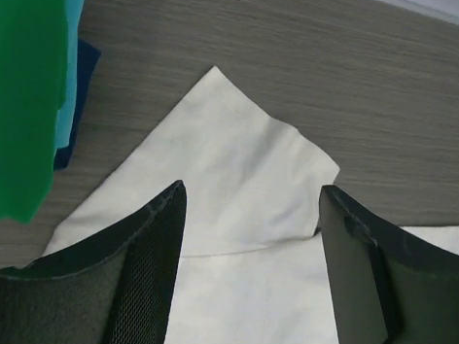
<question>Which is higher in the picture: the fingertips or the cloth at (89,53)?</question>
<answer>the cloth at (89,53)</answer>
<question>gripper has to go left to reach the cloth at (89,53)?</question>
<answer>yes</answer>
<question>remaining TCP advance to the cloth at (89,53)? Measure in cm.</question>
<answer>17.9 cm</answer>
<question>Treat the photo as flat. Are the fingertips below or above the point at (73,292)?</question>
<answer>above</answer>
